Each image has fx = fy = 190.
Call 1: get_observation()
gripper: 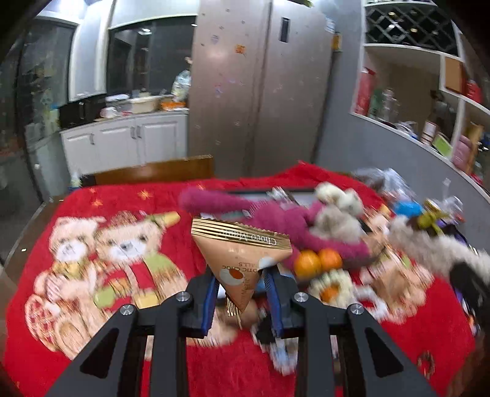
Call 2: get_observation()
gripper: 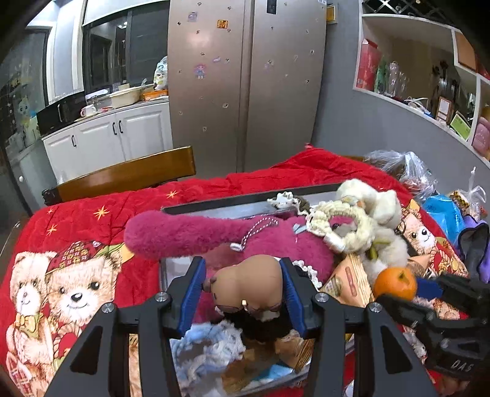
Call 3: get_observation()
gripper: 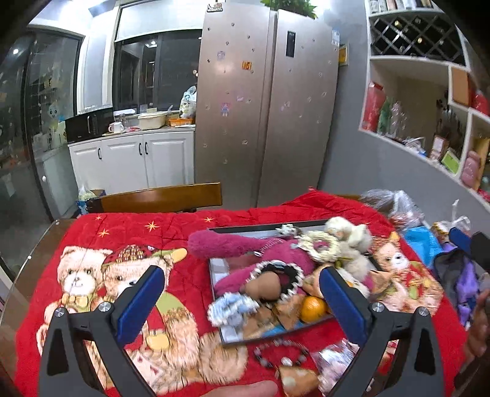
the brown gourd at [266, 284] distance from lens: 20 cm
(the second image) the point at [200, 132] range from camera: 99 cm
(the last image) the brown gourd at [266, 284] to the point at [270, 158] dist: 108 cm
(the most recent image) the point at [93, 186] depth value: 146 cm
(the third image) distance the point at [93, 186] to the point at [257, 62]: 181 cm
